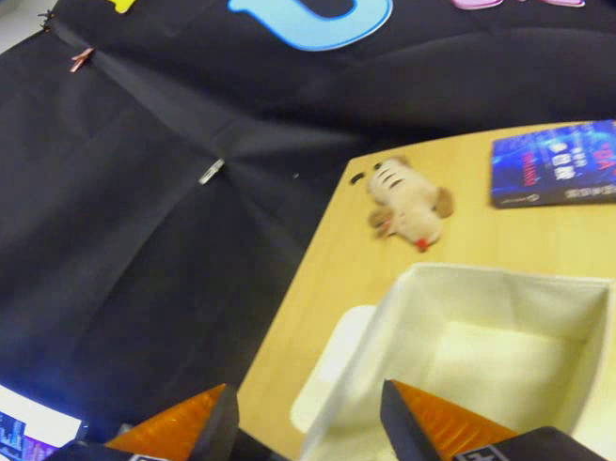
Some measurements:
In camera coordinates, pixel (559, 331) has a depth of 23 cm.
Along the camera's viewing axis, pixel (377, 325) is 26 cm out.
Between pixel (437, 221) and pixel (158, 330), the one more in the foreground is pixel (437, 221).
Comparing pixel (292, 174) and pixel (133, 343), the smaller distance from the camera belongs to pixel (133, 343).
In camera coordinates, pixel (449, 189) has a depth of 56 cm.
